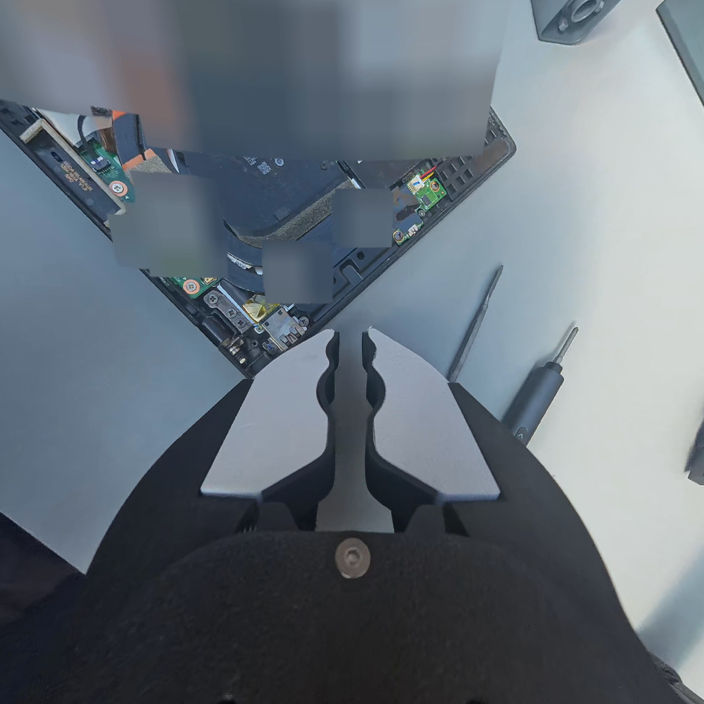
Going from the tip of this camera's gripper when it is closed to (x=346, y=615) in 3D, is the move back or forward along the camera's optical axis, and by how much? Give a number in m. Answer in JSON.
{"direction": "back", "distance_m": 0.101}

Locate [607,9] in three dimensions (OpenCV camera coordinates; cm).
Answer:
(16.5, -22.1, 19.1)

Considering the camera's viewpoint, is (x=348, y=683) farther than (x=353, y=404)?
No

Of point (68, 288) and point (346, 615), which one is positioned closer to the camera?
point (346, 615)

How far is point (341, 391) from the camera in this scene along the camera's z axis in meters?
0.16

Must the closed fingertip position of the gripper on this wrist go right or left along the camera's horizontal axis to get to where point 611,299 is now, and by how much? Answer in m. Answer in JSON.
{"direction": "right", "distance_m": 0.189}

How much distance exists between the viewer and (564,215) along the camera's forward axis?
0.673 ft

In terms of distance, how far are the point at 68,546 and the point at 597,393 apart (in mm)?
308

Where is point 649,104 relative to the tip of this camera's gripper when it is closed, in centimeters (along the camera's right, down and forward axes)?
(23.5, -18.6, 8.8)

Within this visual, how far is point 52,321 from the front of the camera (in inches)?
4.92

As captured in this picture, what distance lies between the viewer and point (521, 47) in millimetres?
199

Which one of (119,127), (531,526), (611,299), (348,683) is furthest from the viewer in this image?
(611,299)

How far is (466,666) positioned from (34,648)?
421 mm

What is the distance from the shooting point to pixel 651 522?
0.711 ft

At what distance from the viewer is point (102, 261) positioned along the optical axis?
130 millimetres

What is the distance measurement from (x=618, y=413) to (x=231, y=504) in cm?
26.5

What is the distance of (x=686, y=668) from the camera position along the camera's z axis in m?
0.22

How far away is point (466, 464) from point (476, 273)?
0.15m

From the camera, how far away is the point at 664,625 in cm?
21.6

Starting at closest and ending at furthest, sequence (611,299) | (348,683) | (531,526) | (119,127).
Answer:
(348,683), (531,526), (119,127), (611,299)

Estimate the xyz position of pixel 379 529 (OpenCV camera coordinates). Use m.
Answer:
(0.015, 0.097, 0.161)

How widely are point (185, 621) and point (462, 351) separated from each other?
0.543 feet

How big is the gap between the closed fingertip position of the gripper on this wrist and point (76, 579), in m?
0.31

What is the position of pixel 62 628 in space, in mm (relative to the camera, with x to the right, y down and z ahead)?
(-262, 250, 267)

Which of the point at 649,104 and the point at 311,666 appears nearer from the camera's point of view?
the point at 311,666

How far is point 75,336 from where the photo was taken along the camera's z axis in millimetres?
127

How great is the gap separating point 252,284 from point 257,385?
62mm
